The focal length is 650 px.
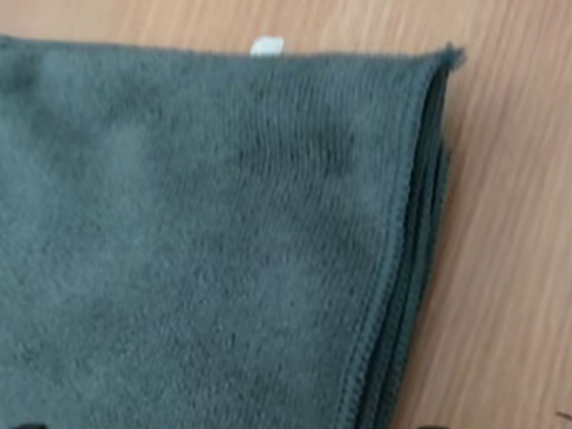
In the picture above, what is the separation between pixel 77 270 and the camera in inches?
8.86

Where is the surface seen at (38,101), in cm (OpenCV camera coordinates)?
(-9.5, -4.3, 25.6)

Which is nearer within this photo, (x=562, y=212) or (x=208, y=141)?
(x=562, y=212)

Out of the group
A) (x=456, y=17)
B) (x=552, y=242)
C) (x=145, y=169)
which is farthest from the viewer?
(x=145, y=169)

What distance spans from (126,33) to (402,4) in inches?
4.43

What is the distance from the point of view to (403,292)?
173 millimetres

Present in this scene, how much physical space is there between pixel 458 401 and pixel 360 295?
0.038 metres

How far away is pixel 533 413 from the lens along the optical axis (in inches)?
6.18

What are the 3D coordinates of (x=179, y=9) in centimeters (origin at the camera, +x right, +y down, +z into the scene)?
(-4.0, -7.7, 25.3)

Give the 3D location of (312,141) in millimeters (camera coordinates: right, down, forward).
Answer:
(8, -21, 193)

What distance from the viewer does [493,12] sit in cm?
19.6

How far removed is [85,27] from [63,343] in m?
0.133

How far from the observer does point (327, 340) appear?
0.174 metres

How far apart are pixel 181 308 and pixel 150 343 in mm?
15

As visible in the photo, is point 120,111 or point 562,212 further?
point 120,111

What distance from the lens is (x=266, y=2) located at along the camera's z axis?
0.236 metres

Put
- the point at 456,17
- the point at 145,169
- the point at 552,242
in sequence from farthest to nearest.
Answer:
the point at 145,169, the point at 456,17, the point at 552,242

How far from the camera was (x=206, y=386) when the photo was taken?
191mm

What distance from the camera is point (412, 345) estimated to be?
6.93 inches

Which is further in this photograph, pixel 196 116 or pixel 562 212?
pixel 196 116

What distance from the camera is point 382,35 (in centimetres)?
21.1

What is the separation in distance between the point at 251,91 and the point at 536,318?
10.8cm

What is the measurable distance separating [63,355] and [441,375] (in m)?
0.126
